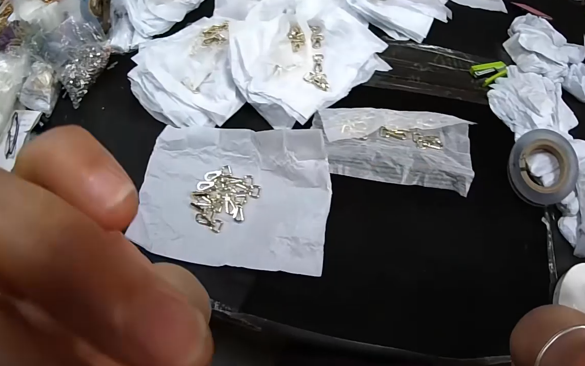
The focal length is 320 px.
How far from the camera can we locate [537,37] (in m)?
0.54

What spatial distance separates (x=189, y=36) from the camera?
1.934ft

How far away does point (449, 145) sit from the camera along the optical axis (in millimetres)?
515

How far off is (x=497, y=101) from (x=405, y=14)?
0.30 m

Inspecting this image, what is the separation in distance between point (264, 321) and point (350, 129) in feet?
1.15

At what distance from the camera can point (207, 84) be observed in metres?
0.57

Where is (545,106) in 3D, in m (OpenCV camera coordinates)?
(0.513, -0.146, 0.475)

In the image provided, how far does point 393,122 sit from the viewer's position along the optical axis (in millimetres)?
539

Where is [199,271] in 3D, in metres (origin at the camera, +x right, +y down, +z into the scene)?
(-0.147, 0.139, 0.464)

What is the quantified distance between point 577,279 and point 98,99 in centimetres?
113.2

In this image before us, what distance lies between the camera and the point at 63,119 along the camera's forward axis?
67.6 centimetres

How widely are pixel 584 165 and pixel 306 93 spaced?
54.6 cm

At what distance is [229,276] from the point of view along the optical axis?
0.45 m

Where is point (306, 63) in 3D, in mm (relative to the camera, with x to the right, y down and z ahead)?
(24, -234, 588)

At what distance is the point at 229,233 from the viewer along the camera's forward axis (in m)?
0.48

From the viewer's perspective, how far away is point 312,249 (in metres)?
0.45

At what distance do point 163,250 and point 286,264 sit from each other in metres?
0.21
